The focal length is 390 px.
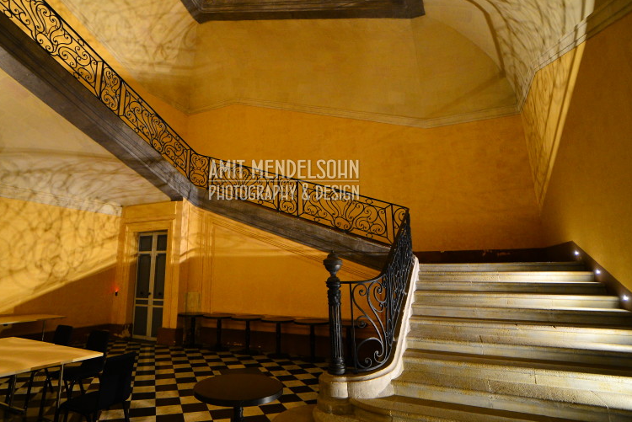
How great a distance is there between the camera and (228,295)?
23.3 feet

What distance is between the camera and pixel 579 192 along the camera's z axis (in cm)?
457

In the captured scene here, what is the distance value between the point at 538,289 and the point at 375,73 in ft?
16.2

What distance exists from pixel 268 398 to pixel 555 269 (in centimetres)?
375

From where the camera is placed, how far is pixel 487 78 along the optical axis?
6994mm

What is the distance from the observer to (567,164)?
15.7 feet

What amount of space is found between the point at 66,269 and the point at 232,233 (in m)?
3.16

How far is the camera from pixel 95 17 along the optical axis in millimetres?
6637

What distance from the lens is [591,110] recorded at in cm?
400

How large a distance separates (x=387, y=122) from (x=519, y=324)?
4728 millimetres

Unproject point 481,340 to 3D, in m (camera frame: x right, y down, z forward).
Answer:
(1.42, 1.11, 3.64)

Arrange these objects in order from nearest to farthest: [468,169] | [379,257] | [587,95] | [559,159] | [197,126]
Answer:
[587,95]
[559,159]
[379,257]
[468,169]
[197,126]

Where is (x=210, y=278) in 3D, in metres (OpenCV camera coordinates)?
(-2.00, 1.23, 7.21)

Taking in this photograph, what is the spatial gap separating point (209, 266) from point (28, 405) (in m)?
3.57

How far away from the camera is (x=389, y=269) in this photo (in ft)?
12.6

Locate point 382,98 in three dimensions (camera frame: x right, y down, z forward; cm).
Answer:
(128, -224, 756)

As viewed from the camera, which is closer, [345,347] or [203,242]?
[345,347]

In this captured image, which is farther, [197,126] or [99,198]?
[197,126]

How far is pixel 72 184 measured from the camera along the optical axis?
6.44 metres

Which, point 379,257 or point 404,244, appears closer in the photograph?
point 404,244

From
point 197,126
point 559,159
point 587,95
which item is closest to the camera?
point 587,95

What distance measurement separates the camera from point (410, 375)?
331cm

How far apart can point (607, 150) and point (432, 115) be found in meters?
3.81
